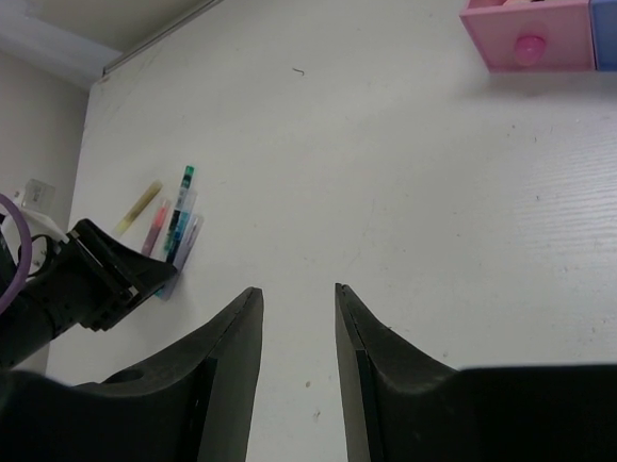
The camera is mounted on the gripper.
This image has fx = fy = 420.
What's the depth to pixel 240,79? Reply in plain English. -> In camera coordinates, pixel 240,79 has a depth of 52.4 centimeters.
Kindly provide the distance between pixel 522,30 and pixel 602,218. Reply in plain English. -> A string stretched from pixel 522,30 to pixel 602,218 would measure 13.2 centimeters.
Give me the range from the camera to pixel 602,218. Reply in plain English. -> The camera sees pixel 602,218 at a depth of 26.5 centimeters.
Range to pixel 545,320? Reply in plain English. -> Along the camera's viewing axis, pixel 545,320 is 27.2 centimeters out.
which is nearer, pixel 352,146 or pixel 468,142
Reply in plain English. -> Looking at pixel 352,146 and pixel 468,142, what sits nearer the lens is pixel 468,142.
